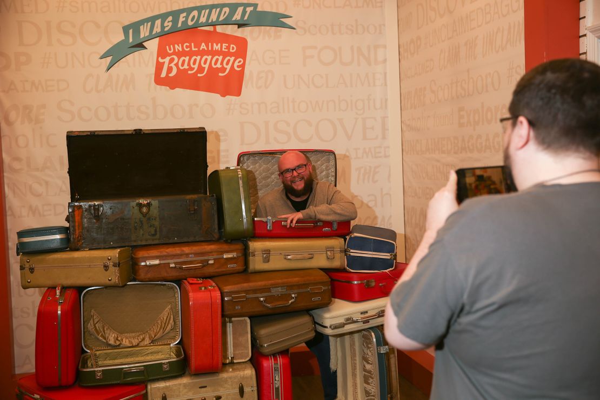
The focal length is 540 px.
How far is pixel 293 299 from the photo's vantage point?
3209mm

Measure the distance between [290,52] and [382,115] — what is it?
1045mm

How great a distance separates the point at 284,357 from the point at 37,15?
3.49 m

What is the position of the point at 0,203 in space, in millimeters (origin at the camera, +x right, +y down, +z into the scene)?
(-2457, 29, 4414)

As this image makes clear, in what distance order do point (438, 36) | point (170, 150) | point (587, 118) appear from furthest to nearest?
point (438, 36), point (170, 150), point (587, 118)

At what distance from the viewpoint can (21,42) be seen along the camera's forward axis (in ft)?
14.7

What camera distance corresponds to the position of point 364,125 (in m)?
5.07

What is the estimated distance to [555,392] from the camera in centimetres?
109

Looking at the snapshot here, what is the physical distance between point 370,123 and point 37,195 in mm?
3004

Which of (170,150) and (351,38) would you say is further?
(351,38)

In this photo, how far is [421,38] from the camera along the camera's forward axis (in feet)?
15.1

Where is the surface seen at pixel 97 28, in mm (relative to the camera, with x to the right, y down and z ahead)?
(-1731, -1459, 4594)

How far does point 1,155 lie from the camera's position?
4.46 m

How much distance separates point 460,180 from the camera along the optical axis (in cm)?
138

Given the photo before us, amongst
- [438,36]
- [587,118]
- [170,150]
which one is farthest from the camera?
[438,36]

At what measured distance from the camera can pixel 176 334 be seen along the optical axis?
345 centimetres

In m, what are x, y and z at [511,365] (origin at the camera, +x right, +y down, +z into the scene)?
(0.43, 0.34, 1.10)

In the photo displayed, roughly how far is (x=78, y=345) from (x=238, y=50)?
286 centimetres

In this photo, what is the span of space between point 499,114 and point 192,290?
231 cm

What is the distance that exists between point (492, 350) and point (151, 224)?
2597 millimetres

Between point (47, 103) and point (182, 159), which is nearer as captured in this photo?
point (182, 159)

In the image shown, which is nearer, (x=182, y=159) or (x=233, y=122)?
(x=182, y=159)

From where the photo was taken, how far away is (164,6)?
4672 mm
